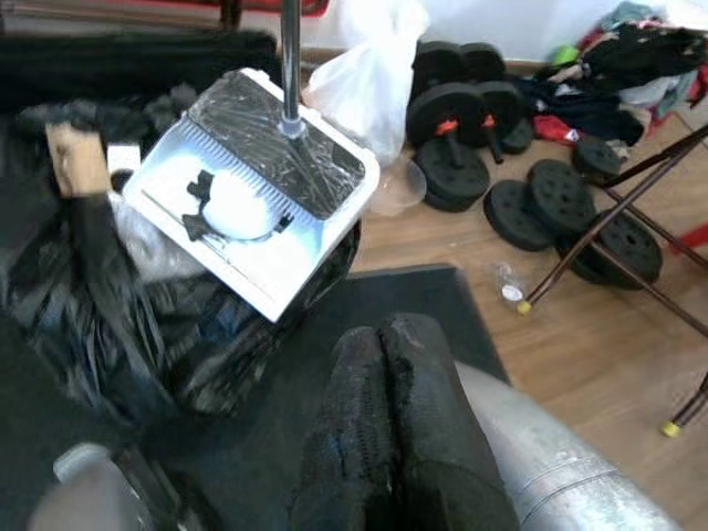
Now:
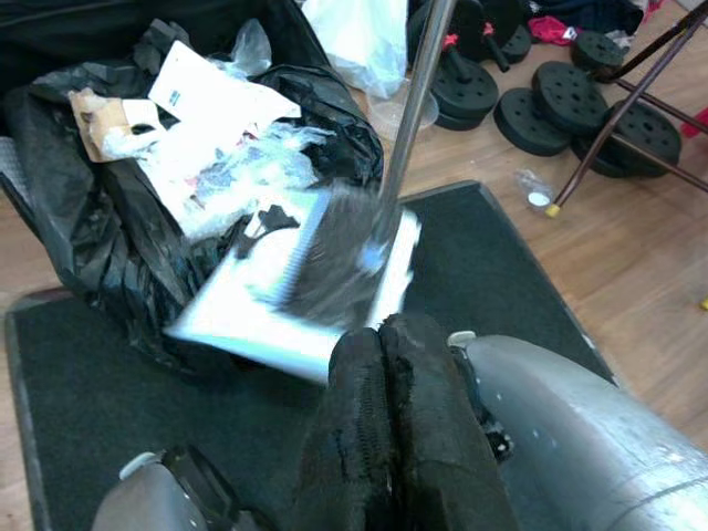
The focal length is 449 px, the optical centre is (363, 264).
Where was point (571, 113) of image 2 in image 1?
[557, 213]
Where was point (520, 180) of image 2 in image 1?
[496, 272]
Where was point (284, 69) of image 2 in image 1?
hidden
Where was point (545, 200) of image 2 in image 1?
[518, 296]
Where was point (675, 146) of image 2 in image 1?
[655, 263]
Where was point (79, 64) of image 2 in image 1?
[70, 101]
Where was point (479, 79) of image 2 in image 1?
[472, 166]
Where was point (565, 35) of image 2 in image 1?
[568, 136]
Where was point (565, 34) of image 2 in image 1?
[568, 135]
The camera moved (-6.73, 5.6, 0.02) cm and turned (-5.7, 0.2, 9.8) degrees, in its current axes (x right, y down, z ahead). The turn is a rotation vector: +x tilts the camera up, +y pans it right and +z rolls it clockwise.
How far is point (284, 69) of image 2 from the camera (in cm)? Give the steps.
Match in image 1: hidden, so can't triangulate
Depth by eye: about 70.9 cm
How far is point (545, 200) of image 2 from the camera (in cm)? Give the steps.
Match in image 1: (518, 296)
Lens distortion: small
Without the rotation = (518, 296) rotated by (5.7, -0.2, -9.8) degrees = (516, 225)
Shift in x = 516 - 545 = -29 px
Pixels from centre = 516 - 363 = 153 px
Depth = (focal length * move right - pixels from centre * move ahead) / shift = (449 * (-6.73) - 153 * 0.02) / (-29) = (-3021.77 - 3.06) / (-29) = -3024.83 / (-29) = 104.3 cm
